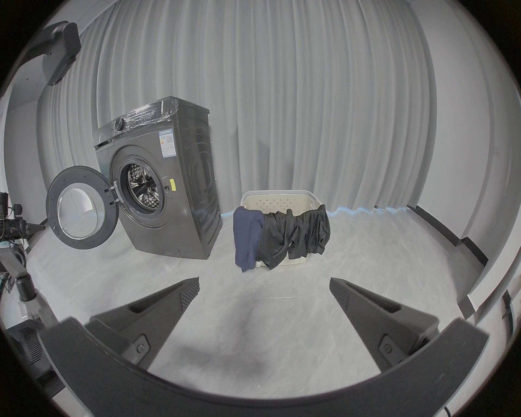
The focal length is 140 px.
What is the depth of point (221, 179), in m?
1.10
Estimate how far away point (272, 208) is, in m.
0.85
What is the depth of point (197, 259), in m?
0.79
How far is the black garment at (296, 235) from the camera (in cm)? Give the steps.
Physical span: about 30.9 cm
Edge pixels: (258, 243), (330, 229)
Span in pixels = sqrt((330 - 258)^2 + (243 - 229)^2) = 73 px
Distance from the camera = focal length * physical span / span in pixels = 140 * 30.9 / 73 = 59.3 cm
